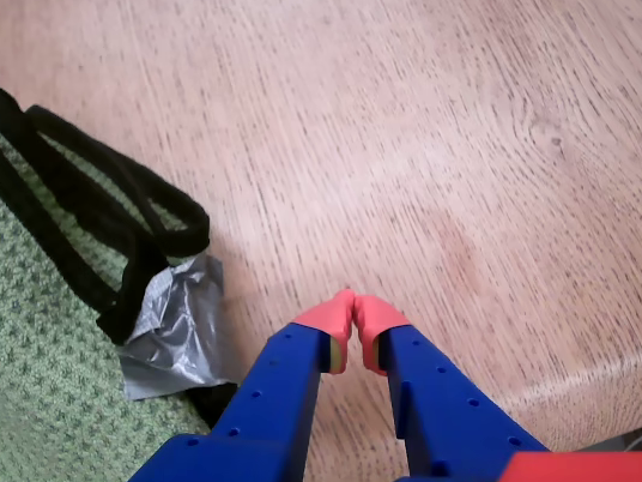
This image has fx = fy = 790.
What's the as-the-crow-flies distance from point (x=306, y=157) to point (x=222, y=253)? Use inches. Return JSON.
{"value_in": 3.2}

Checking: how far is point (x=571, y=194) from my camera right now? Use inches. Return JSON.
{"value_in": 18.4}

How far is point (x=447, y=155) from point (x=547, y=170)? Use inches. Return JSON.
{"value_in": 2.5}

